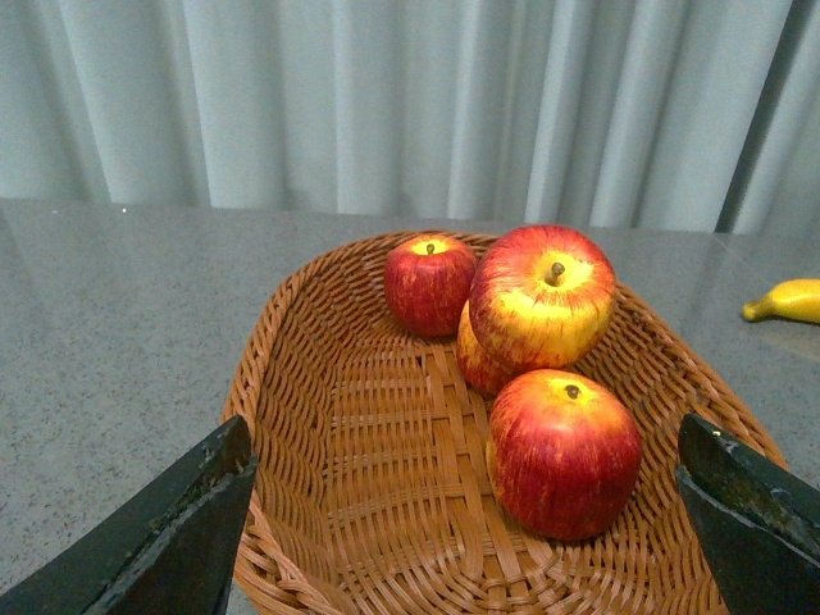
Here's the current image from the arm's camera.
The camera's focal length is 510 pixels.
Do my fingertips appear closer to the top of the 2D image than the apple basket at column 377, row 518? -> yes
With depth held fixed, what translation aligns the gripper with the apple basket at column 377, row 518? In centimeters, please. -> left by 2.4; down by 13.7
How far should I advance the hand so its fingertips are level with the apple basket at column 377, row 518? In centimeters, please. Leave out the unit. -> 8.6
